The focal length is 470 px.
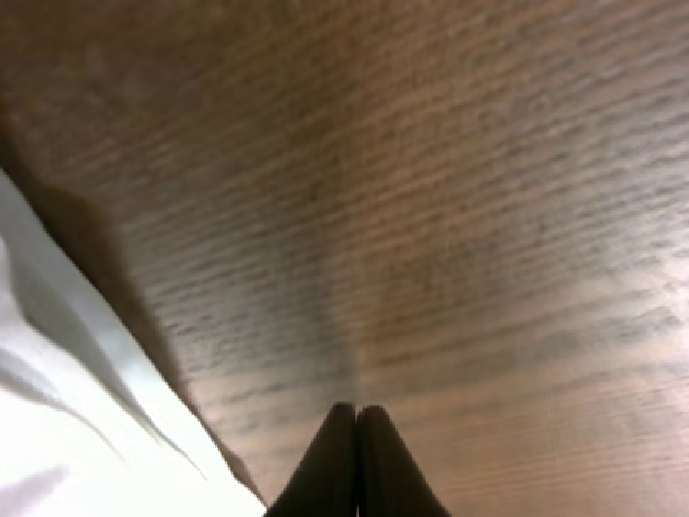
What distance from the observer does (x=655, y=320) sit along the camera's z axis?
0.085m

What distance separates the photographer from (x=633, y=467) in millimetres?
103

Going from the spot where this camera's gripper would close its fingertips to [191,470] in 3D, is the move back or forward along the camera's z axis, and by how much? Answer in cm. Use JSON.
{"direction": "forward", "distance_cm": 2.9}

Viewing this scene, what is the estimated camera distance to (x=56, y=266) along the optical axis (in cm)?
9.9

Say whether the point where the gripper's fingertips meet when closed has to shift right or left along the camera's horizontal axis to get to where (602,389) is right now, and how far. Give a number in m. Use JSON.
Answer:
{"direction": "right", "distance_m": 0.051}

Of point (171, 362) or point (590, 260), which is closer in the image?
point (590, 260)

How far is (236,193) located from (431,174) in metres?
0.036

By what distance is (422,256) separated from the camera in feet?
0.284

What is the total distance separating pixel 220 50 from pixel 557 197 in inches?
2.39

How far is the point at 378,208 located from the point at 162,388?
0.070 m

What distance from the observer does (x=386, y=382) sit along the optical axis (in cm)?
10.2

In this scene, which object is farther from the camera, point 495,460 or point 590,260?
point 495,460

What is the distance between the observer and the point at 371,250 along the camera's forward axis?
3.46 inches

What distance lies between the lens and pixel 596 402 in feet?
0.315

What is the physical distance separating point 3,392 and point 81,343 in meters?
0.030

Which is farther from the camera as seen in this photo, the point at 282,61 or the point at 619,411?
the point at 619,411

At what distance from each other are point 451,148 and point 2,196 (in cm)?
8.7

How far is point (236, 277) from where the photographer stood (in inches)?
3.76

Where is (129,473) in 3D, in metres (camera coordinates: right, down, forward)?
(-0.058, 0.058, 0.127)

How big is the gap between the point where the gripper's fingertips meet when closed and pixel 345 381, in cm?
1.2

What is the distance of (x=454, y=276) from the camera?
0.087 meters

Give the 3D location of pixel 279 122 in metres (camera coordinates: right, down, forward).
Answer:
(-0.011, -0.023, 0.079)

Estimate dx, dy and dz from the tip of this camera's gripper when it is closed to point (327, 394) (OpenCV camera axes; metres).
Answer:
(-0.006, -0.004, 0.012)

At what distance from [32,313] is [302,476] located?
78mm

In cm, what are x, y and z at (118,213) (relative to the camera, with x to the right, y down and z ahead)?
(-4.5, -0.9, 9.3)
